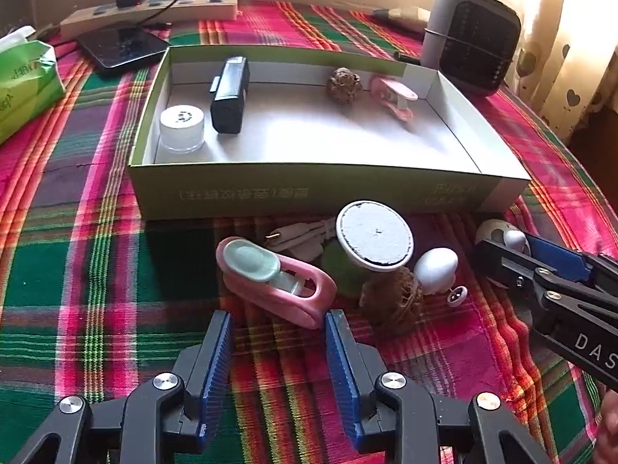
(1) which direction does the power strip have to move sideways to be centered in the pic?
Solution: Right.
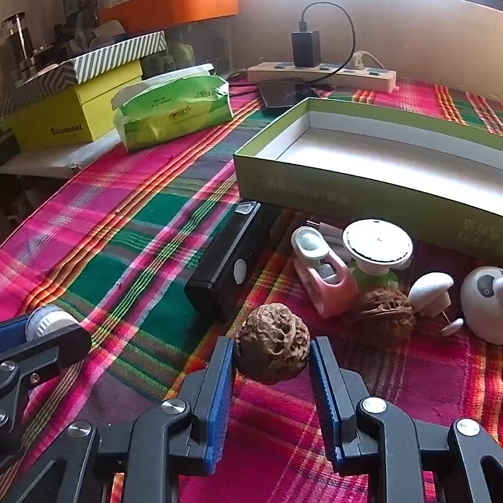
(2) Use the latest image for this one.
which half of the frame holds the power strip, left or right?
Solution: Right.
